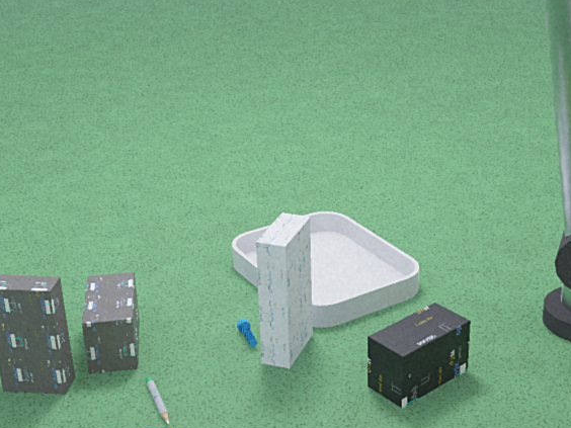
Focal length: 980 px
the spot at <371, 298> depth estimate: 1.45 metres
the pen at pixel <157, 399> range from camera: 1.27 metres
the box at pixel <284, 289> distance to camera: 1.29 metres
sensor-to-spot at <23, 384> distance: 1.31 metres
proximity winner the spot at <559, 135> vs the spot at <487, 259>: The spot at <559, 135>
